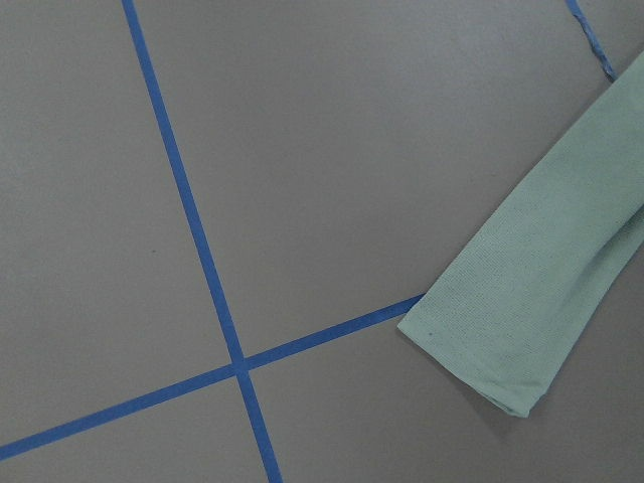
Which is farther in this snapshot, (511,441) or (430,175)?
(430,175)

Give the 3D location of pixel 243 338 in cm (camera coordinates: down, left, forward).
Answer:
(7.5, 6.3, 37.4)

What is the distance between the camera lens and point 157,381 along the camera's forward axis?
366mm

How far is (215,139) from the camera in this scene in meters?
0.408

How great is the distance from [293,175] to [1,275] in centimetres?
25.2

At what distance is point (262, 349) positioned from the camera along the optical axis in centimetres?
37.2

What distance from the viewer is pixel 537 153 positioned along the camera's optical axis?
41.2cm

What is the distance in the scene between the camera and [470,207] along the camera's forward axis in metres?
0.400

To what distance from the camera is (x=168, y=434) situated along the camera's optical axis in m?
0.358

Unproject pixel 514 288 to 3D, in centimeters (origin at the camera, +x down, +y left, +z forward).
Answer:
(3.6, -15.7, 38.3)

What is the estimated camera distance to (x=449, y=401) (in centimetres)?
36.7

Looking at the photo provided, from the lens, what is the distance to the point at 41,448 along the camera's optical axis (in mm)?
354

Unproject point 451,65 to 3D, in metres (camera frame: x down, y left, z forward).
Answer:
(-0.163, -0.117, 0.427)

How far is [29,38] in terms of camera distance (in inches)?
16.69

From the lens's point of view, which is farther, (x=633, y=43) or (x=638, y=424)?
(x=633, y=43)

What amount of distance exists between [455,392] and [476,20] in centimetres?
33.6

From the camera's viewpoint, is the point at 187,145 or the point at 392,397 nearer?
the point at 392,397

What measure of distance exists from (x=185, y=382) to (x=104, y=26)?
32.8 centimetres

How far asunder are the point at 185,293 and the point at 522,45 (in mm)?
376

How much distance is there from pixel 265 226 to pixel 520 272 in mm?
215

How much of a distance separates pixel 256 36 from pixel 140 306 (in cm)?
26.1
